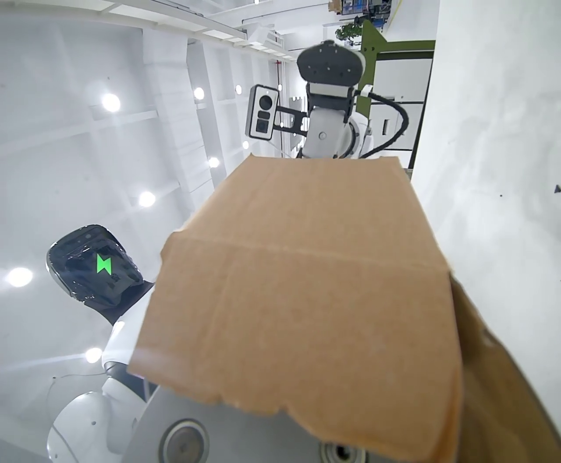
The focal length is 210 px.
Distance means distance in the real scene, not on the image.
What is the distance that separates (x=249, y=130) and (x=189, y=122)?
5.064 metres

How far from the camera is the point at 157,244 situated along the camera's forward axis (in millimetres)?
4482

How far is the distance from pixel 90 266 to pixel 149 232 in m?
4.477

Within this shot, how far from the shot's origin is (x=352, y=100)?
201 millimetres

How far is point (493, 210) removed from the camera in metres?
0.232

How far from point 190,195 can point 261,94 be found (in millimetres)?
4891

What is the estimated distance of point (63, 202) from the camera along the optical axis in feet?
10.666

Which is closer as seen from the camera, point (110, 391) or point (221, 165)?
point (110, 391)

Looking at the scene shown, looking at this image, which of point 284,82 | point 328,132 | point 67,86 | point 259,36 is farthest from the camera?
point 284,82

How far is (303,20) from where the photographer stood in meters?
4.051

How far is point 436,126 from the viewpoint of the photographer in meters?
0.402

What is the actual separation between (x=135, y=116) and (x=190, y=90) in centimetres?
130.1

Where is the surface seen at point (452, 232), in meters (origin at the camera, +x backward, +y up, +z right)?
(-0.328, -0.018, 0.292)

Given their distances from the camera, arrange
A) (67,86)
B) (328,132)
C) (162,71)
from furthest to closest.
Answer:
(162,71), (67,86), (328,132)

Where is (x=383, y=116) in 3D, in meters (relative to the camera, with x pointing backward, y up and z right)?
(-1.163, 0.599, 0.620)

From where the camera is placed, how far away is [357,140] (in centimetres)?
29.3

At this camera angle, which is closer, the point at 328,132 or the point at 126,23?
the point at 328,132

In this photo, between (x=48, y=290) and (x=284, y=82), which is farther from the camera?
(x=284, y=82)

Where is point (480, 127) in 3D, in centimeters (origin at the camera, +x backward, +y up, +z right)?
(-26.3, 12.8, 28.1)

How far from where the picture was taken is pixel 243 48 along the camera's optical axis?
4938 millimetres

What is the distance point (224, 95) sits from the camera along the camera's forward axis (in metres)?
5.025

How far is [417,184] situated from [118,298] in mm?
783

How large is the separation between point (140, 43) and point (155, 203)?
3.179 m
